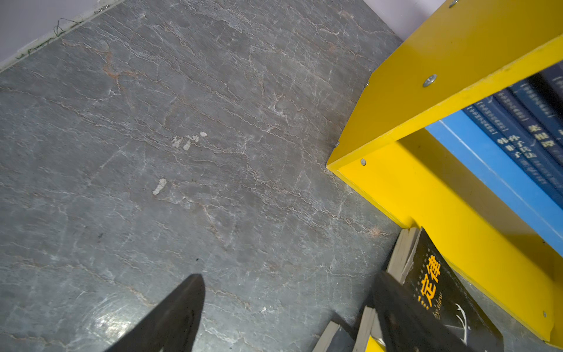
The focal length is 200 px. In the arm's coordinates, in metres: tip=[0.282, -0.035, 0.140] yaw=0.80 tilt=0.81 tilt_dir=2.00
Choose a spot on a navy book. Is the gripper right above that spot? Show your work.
Navy book: at (489, 106)
Where the gripper would land: (238, 257)
Offset right in the image ~ 0.149 m
Offset up in the image ~ 0.107 m
Image right, in the arm's axes = (cos(yaw), sin(yaw)) = (cos(0.80), sin(0.80)) = (0.697, 0.717)
Image up, in the arm's axes = (-sin(yaw), cos(yaw)) = (-0.717, 0.697)
Move = offset right * image right + offset up * image up = 0.149 * (0.697, 0.717) + 0.107 * (-0.717, 0.697) = (0.027, 0.181) m
Target = tip + move = (0.282, -0.035) + (0.027, 0.181) = (0.309, 0.146) m
Length of the move = sqrt(0.027**2 + 0.181**2) = 0.183 m
Lined up (within 0.02 m)? 0.183 >= 0.02, so no
